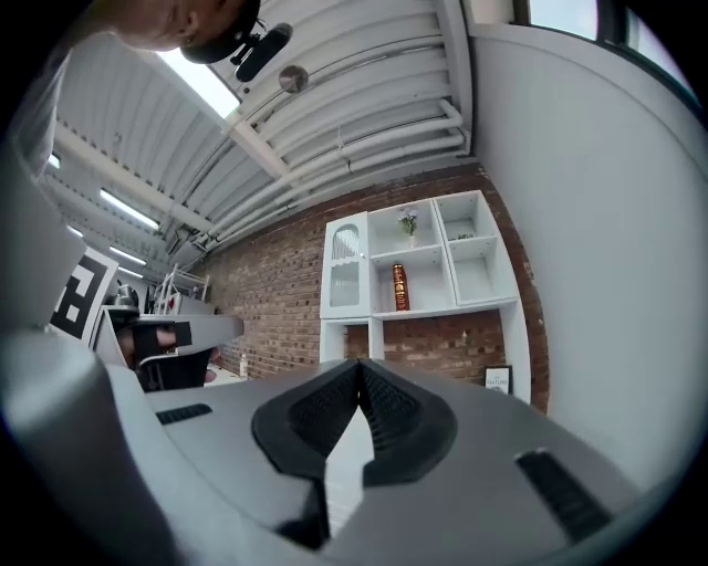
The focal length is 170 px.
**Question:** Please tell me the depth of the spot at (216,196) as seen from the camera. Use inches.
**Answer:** 73.1 inches, roughly.

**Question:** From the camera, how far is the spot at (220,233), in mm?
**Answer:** 2163 millimeters from the camera.

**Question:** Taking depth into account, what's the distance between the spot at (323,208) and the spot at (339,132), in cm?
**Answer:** roughly 76.0 centimeters

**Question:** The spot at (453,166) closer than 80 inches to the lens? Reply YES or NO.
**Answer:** YES.

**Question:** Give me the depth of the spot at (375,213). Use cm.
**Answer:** Close to 99.6 centimeters.

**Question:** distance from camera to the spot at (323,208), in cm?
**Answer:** About 168.0 centimeters.

